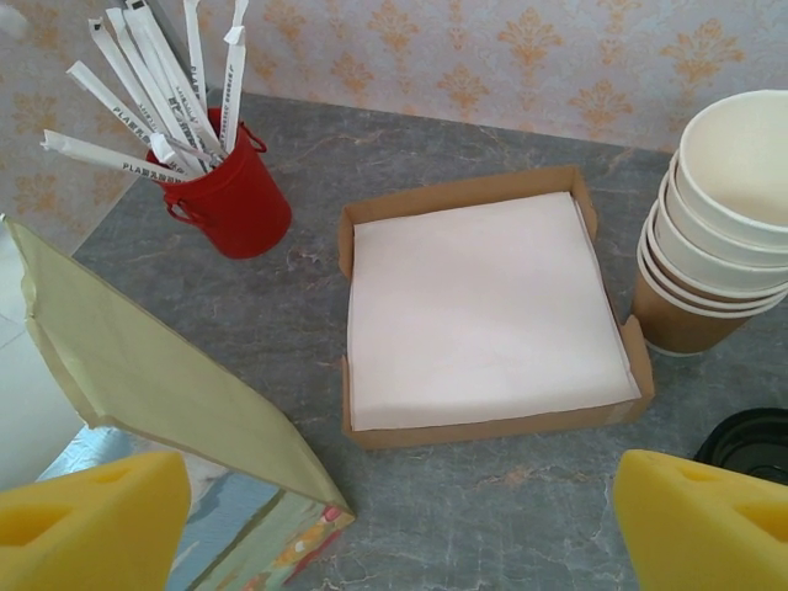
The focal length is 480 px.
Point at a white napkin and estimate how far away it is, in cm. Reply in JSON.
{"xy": [480, 320], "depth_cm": 38.0}
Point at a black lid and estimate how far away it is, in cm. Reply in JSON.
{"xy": [747, 443], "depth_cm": 28.8}
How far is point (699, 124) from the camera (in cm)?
24.7
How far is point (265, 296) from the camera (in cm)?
47.3
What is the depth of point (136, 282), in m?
0.518
